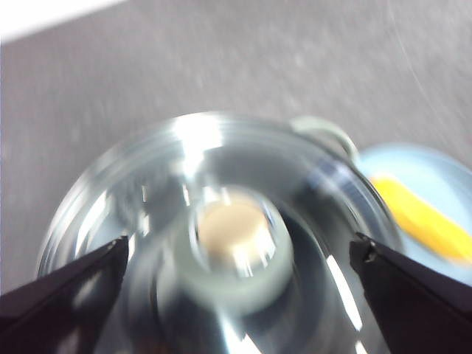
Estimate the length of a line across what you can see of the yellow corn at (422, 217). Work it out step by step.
Physical size ≈ 3.8 cm
Endpoints: (411, 234), (431, 206)
Apparent size = √((431 - 411)² + (234 - 206)²) = 34 px
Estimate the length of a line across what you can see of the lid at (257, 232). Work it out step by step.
Physical size ≈ 24.2 cm
Endpoints: (48, 232), (395, 233)
Apparent size = √((395 - 48)² + (233 - 232)²) = 347 px
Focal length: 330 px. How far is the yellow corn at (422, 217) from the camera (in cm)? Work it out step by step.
Depth = focal length · physical size / apparent size = 330 · 3.8 / 34 = 36.9 cm
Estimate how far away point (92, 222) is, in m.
0.248
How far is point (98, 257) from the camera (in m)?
0.108
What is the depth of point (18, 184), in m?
0.395
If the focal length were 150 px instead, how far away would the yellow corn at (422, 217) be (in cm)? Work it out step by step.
Depth = focal length · physical size / apparent size = 150 · 3.8 / 34 = 16.8 cm
